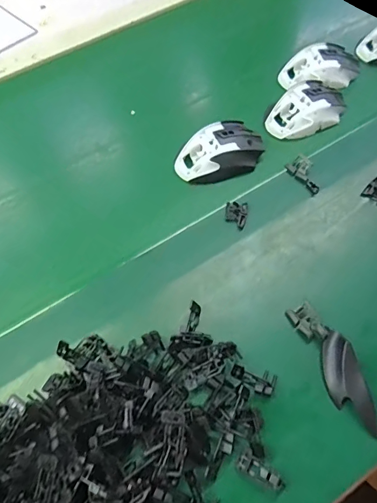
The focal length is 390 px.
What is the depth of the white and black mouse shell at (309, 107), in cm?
53.0
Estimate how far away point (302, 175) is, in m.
0.482
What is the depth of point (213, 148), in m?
0.485
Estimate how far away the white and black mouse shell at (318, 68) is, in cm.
56.9
